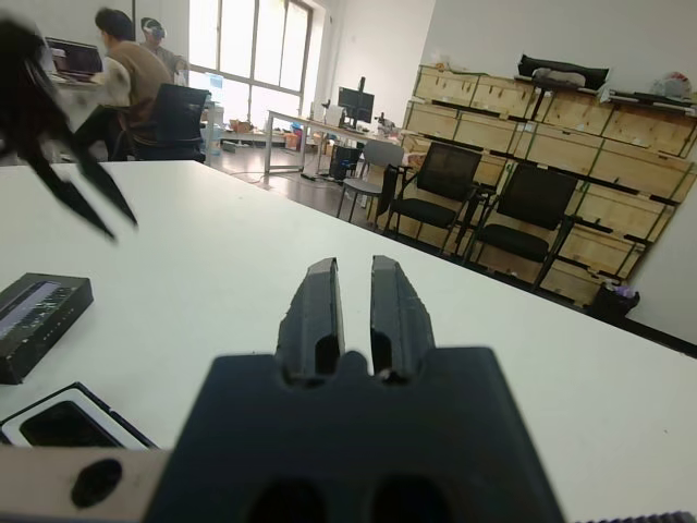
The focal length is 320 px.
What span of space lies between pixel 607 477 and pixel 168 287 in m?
0.462

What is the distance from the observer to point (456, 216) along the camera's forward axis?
8.353ft

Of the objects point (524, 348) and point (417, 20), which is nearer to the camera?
point (524, 348)

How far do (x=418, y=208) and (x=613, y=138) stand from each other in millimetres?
1536

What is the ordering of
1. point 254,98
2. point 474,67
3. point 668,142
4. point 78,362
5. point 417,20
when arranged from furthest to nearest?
point 254,98, point 417,20, point 474,67, point 668,142, point 78,362

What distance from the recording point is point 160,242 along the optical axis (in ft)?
1.488

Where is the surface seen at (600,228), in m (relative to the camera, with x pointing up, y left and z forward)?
(0.393, -1.847, 2.470)

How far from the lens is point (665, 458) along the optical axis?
29.6 centimetres

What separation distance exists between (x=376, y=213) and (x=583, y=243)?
1.658 meters

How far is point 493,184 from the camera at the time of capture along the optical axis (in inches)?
112.54

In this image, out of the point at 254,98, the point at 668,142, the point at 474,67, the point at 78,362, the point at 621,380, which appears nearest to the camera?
the point at 78,362

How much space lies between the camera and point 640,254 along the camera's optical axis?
93.11 inches

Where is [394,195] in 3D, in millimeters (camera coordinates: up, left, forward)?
(722, -298, 2777)

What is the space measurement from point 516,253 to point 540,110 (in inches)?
50.93

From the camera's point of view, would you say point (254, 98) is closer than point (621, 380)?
No

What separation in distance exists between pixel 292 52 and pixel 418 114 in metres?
2.975

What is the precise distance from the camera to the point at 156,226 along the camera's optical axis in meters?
0.499

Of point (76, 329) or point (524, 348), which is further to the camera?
point (524, 348)

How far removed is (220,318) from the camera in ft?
1.103

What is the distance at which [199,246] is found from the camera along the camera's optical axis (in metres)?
0.469

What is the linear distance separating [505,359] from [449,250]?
101.81 inches

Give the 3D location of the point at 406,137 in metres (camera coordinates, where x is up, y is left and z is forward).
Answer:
(1.445, -0.475, 3.295)

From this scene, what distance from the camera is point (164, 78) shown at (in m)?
2.049
